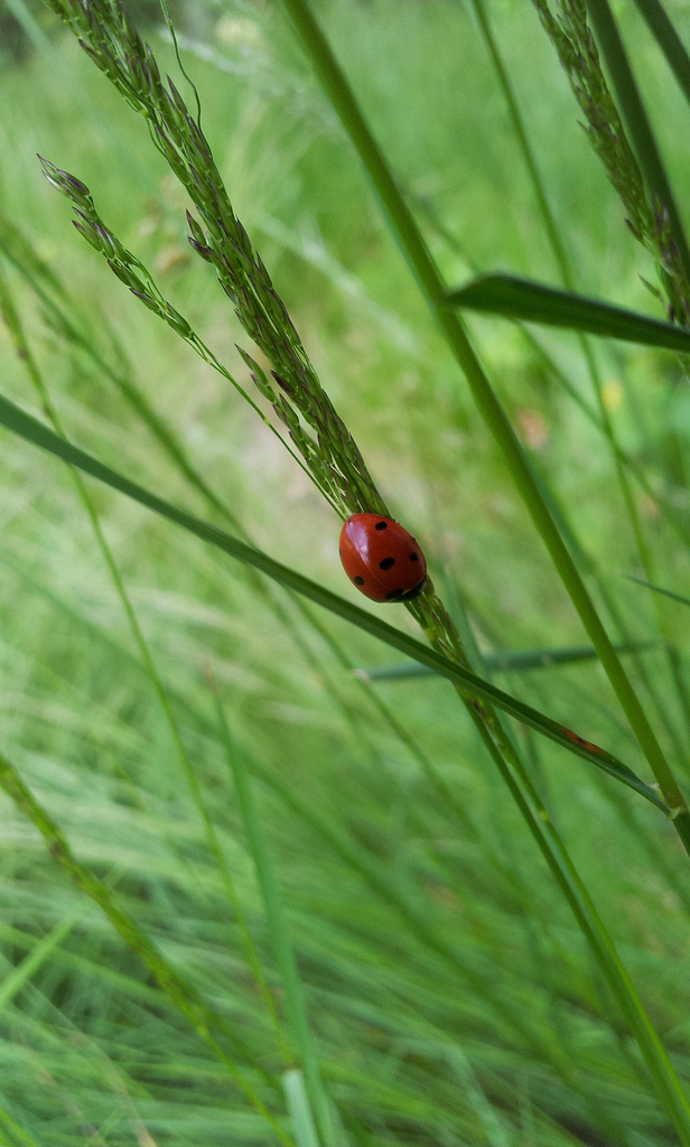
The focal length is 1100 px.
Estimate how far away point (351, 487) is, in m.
0.06
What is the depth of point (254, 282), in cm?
5.2
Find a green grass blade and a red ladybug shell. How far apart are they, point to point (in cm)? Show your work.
Green grass blade: pixel (506, 662), depth ≈ 8.6 cm
Red ladybug shell: pixel (382, 558), depth ≈ 7.3 cm
Gap in the image plane ≈ 1.3 cm
Depth gap = 8.6 - 7.3 = 1.3 cm
Total distance = sqrt(gap in the image plane^2 + depth gap^2) = sqrt(1.3^2 + 1.3^2) = 1.8 cm
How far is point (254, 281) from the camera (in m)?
0.05
